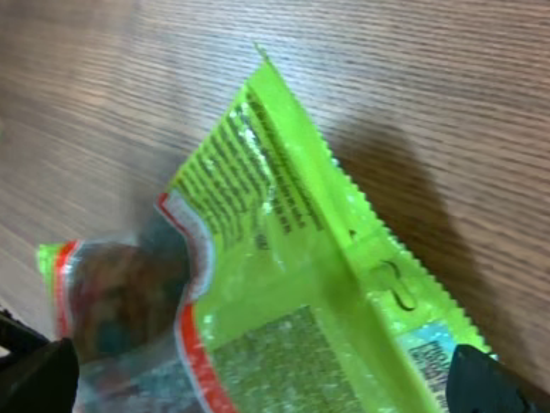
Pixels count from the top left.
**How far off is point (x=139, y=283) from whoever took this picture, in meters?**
It's roughly 0.192 meters from the lens.

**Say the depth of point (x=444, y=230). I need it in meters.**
0.153 meters, roughly.

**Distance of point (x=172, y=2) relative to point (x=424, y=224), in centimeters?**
I get 17.0 centimeters.

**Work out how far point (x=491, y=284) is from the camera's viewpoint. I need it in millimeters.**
It's about 145 millimeters away.

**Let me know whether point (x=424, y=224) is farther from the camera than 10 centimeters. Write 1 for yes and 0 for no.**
1

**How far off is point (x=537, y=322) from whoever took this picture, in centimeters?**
About 13.7 centimeters.

